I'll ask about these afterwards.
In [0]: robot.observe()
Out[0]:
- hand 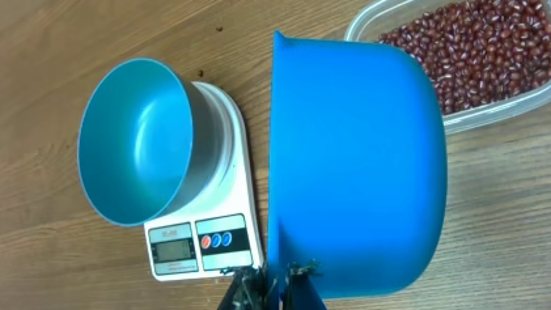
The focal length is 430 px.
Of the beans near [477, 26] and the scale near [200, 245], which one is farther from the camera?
The scale.

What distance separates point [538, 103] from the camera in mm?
278 mm.

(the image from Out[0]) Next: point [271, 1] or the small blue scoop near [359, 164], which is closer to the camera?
The small blue scoop near [359, 164].

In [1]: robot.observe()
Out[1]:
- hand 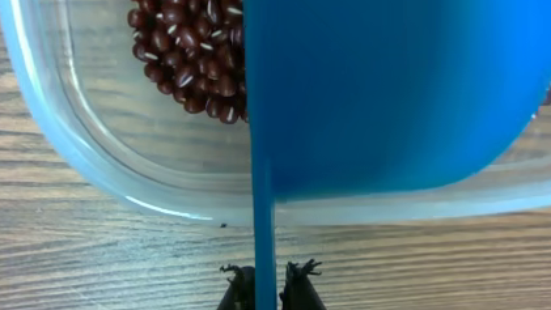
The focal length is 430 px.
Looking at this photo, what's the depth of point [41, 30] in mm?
83 mm.

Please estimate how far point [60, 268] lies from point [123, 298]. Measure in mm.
31 mm.

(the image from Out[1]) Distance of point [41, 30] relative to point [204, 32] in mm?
54 mm.

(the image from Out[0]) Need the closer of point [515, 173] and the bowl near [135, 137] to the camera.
Point [515, 173].

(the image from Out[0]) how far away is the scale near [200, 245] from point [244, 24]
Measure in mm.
256 mm.

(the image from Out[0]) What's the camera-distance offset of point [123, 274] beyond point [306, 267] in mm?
462 mm.

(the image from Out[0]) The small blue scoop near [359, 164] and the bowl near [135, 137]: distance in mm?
440 mm.

